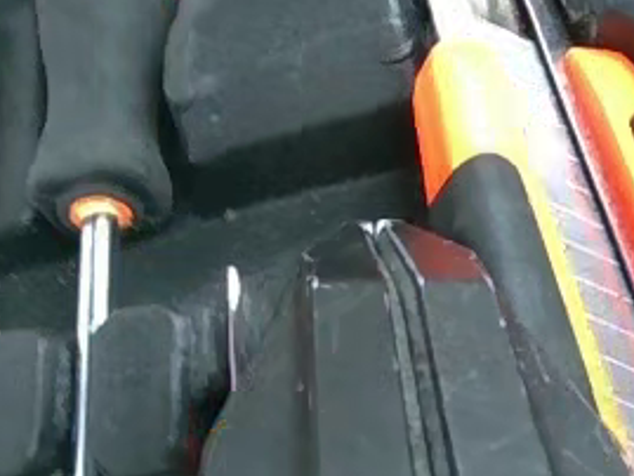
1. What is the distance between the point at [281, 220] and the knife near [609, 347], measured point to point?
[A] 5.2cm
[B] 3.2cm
A
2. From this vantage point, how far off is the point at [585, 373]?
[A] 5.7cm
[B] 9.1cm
B
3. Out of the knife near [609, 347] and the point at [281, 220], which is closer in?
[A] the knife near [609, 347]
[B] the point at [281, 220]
A
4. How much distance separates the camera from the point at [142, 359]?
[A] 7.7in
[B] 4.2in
B
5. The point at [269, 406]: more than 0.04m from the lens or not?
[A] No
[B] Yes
B
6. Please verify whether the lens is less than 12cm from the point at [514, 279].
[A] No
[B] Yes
B
